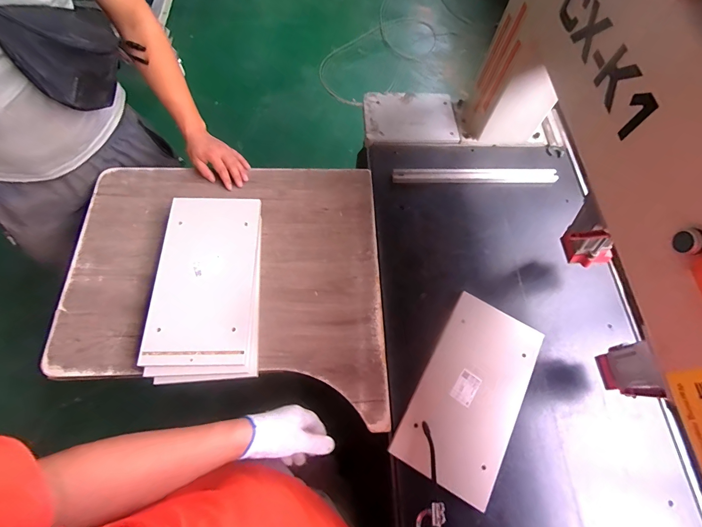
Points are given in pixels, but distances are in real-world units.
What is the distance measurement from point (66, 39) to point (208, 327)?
53.5 cm

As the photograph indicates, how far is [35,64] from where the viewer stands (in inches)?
21.22

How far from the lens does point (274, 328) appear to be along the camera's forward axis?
712 mm

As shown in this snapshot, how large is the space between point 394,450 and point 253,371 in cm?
29.6

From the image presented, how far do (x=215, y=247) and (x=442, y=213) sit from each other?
0.526 meters

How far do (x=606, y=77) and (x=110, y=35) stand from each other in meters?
0.853

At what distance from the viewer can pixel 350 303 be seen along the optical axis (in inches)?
29.02

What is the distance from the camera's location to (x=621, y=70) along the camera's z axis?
467 mm

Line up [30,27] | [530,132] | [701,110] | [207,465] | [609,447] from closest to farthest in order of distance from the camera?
1. [701,110]
2. [207,465]
3. [30,27]
4. [609,447]
5. [530,132]

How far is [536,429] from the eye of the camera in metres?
0.654

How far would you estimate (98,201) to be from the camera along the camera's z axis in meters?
0.800

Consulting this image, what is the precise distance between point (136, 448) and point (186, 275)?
0.329 meters

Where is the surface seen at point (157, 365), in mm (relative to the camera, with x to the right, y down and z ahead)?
(-351, 184, 625)

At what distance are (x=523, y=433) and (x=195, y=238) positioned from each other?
0.751 metres

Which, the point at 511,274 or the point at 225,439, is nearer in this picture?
the point at 225,439

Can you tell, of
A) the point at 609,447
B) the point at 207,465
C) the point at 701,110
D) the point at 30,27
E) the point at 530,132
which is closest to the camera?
the point at 701,110

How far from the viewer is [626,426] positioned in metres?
0.689

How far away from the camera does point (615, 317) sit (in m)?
0.772

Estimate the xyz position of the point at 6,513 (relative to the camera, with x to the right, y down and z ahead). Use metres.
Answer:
(-0.304, 0.220, 0.303)

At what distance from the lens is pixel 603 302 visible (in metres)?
0.790

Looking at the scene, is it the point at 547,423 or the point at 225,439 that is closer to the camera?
the point at 225,439

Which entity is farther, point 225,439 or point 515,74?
point 515,74

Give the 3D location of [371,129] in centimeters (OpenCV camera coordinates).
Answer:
(5.4, -35.8, 92.2)
